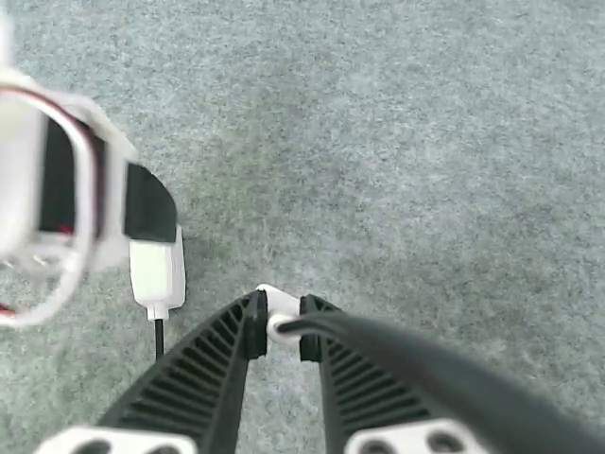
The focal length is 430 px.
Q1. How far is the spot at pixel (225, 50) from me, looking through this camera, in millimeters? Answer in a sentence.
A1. In camera coordinates, the spot at pixel (225, 50) has a depth of 306 millimeters.

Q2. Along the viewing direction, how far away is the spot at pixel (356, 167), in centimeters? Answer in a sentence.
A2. The spot at pixel (356, 167) appears at a camera distance of 26.4 centimeters.

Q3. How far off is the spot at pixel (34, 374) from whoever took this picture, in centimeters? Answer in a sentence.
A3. The spot at pixel (34, 374) appears at a camera distance of 23.4 centimeters.

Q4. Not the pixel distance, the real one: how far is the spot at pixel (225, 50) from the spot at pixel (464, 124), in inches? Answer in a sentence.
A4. The segment joining the spot at pixel (225, 50) and the spot at pixel (464, 124) has a length of 6.7 inches.

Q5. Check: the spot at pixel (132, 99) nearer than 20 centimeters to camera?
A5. Nope

